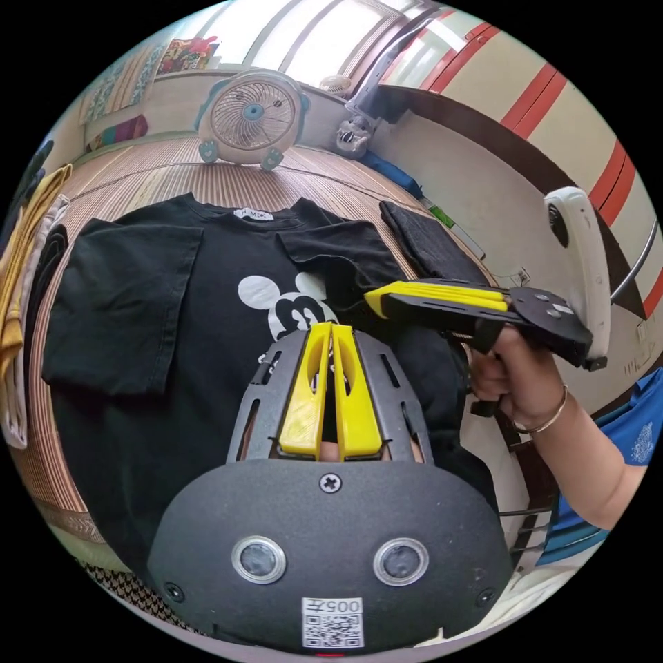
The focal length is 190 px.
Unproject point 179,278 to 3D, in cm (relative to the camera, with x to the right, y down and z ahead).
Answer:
(-18.2, -6.7, 17.6)

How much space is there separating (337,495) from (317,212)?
16.42 inches

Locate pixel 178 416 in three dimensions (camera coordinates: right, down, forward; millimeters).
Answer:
(-137, 70, 127)

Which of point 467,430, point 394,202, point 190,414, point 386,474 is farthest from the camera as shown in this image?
point 467,430

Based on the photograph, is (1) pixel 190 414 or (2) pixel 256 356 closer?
(1) pixel 190 414

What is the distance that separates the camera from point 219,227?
0.780 ft

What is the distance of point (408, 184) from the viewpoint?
3.602ft

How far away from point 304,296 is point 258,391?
0.620 feet

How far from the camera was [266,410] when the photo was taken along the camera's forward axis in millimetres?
71

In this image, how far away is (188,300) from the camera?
0.574 feet

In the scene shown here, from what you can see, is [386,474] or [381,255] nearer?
[386,474]

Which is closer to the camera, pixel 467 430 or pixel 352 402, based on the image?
pixel 352 402

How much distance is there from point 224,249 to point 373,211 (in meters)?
0.495

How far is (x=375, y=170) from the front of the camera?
119.5 centimetres

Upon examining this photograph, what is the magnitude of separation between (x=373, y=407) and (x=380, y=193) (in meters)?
1.012

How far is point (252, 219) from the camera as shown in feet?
0.904

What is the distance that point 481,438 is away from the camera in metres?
1.055

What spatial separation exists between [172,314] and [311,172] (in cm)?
71.3

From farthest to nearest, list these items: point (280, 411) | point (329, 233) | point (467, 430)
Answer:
point (467, 430) → point (329, 233) → point (280, 411)

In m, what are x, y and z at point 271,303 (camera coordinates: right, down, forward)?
(-0.077, -0.039, 0.224)

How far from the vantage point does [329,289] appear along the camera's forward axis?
270 millimetres

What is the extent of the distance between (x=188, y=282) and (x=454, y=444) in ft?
1.242

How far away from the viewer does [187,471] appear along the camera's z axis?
0.108 m
